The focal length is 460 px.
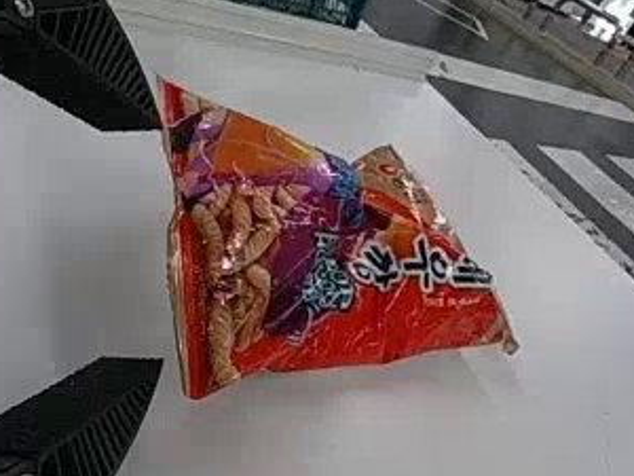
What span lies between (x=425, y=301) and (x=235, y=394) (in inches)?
4.26

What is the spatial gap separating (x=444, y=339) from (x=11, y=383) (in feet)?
0.684

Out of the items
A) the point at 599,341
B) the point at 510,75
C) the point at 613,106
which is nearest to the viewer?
the point at 599,341

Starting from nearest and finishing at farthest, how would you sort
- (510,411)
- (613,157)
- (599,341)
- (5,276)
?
(5,276) → (510,411) → (599,341) → (613,157)

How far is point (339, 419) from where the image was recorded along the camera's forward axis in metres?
0.234

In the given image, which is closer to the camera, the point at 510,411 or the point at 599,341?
the point at 510,411

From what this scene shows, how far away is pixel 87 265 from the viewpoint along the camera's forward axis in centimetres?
24.4

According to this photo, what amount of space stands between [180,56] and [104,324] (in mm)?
330

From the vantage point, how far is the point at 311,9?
24.48 inches

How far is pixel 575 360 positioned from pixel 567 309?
5.6 cm

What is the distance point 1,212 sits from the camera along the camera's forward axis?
0.819 feet

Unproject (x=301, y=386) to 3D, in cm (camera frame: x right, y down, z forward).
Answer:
(-0.8, 7.8, 24.0)

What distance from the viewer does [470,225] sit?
1.375 ft

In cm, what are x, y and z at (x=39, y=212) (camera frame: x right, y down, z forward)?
(-15.5, -1.4, 25.8)

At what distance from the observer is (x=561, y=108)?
4213 millimetres

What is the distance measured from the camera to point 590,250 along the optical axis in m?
0.470

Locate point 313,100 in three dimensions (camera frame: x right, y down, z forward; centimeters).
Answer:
(-0.3, -14.9, 49.9)

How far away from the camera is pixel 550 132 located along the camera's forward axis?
3544 mm

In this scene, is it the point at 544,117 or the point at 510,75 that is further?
the point at 510,75

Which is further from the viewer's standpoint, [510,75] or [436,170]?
[510,75]

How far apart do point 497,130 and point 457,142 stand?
2.814 m

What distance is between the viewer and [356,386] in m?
0.252

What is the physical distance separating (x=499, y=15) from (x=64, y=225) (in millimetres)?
8181
